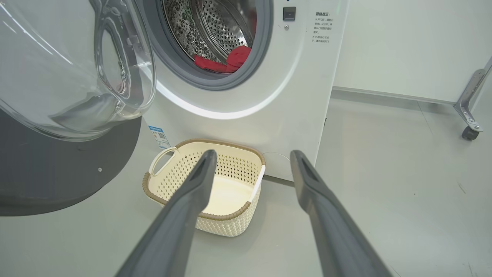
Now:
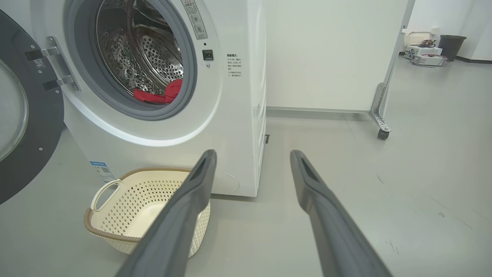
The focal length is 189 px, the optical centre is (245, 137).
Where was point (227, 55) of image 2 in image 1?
[316, 14]
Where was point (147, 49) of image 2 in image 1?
[208, 13]
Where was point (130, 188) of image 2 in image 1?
[184, 157]
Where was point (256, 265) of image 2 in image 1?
[307, 258]
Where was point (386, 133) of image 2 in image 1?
[476, 133]
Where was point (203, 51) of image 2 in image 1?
[284, 9]
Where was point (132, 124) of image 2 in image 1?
[192, 92]
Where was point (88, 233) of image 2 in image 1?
[144, 193]
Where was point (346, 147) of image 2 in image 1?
[421, 143]
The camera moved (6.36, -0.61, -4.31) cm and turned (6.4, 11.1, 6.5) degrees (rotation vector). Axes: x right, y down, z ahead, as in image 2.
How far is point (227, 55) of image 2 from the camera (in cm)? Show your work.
Match in image 1: (316, 14)
Lens distortion: small
Without the rotation = (316, 14) rotated by (-6.4, -11.1, -6.5) degrees = (262, 42)
Shift in x = 262 - 227 = 35 px
Pixels from centre = 262 - 245 = 17 px
Depth = (focal length * move right - pixels from centre * move ahead) / shift = (189 * 6.36 - 17 * (-4.31)) / 35 = (1202.04 - (-73.27)) / 35 = 1275.31 / 35 = 36.4 cm
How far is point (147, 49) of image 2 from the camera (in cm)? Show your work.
Match in image 1: (208, 13)
Lens distortion: small
Without the rotation = (208, 13) rotated by (-6.4, -11.1, -6.5) degrees = (159, 41)
Shift in x = 159 - 147 = 12 px
Pixels from centre = 159 - 245 = -86 px
Depth = (focal length * move right - pixels from centre * move ahead) / shift = (189 * 6.36 - (-86) * (-4.31)) / 12 = (1202.04 - 370.66) / 12 = 831.38 / 12 = 69.3 cm
